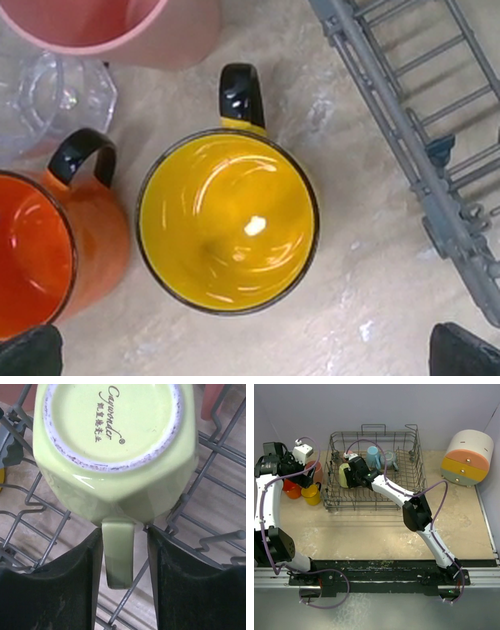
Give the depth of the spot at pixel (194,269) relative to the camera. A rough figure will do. Approximately 34 centimetres
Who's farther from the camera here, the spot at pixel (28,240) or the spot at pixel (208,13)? The spot at pixel (28,240)
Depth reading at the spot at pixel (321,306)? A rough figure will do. Approximately 37 centimetres
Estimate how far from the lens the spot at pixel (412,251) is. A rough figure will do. Approximately 36 centimetres
